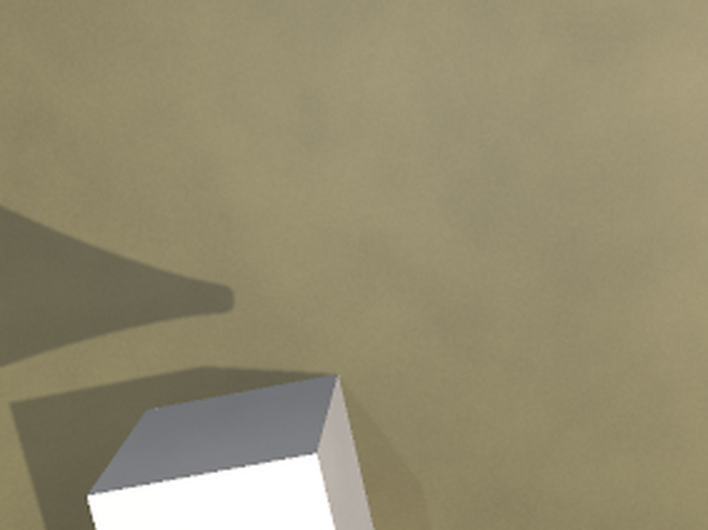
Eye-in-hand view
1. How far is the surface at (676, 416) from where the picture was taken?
24.5 centimeters
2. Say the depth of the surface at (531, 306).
24.2 centimeters
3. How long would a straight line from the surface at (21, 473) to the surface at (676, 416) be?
14.5 centimeters
